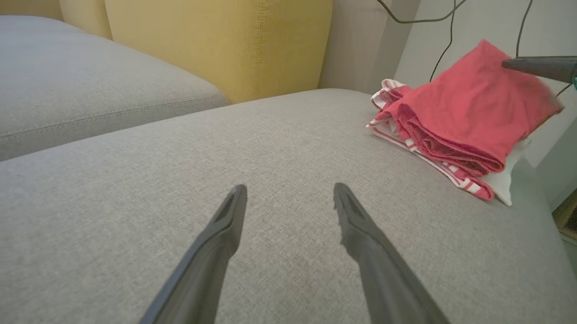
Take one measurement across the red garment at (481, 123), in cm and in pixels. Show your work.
True size: about 12.2 cm
Endpoints: (435, 78), (510, 151)
Apparent size = sqrt((510 - 435)^2 + (151 - 78)^2) = 105 px
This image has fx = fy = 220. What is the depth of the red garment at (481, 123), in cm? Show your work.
Depth = focal length * true size / apparent size = 220 * 12.2 / 105 = 25.6 cm
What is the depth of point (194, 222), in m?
0.150
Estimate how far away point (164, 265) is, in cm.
12.3
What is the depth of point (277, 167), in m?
0.221
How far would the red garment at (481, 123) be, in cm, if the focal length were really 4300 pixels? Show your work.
Depth = focal length * true size / apparent size = 4300 * 12.2 / 105 = 499.6 cm
